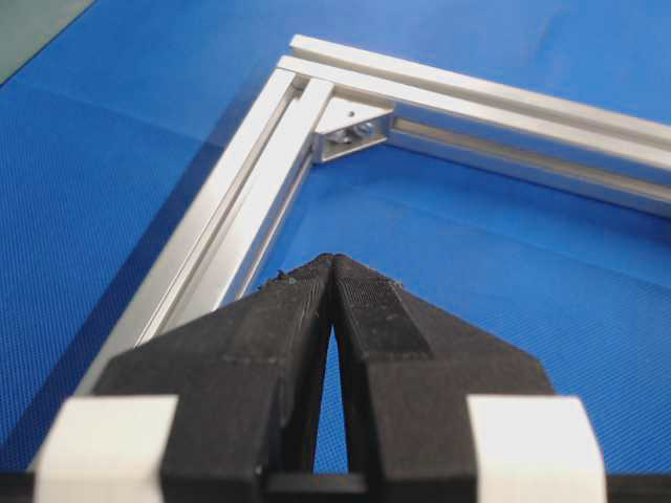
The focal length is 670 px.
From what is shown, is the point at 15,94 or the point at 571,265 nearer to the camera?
the point at 571,265

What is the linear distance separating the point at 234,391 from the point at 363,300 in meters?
0.043

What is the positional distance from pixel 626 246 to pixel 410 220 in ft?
0.262

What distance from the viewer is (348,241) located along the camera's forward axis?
0.238 m

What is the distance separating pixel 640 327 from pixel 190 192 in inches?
6.48

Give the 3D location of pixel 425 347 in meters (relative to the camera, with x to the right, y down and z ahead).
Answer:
(0.013, 0.012, 0.082)

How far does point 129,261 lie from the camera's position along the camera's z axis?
0.744 ft

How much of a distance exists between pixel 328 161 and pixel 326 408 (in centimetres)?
10.3

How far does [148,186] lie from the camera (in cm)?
24.8

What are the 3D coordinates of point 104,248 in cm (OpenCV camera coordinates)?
(-7.5, 0.1, 22.9)

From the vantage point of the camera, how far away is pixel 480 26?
0.323 meters

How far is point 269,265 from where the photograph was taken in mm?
229

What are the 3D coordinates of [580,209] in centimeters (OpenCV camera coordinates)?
(9.8, -1.5, 25.4)

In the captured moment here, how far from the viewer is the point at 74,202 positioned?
0.790ft

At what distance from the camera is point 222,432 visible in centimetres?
6.5

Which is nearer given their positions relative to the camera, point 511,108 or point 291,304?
point 291,304

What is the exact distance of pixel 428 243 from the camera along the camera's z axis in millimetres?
239

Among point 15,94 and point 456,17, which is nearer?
point 15,94

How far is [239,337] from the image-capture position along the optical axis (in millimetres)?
87

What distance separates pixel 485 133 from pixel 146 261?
133 mm

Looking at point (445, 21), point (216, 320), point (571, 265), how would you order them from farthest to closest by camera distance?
1. point (445, 21)
2. point (571, 265)
3. point (216, 320)

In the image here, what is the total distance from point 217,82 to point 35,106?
0.075 m

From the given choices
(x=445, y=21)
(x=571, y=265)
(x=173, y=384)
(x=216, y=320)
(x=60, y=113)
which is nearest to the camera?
(x=173, y=384)
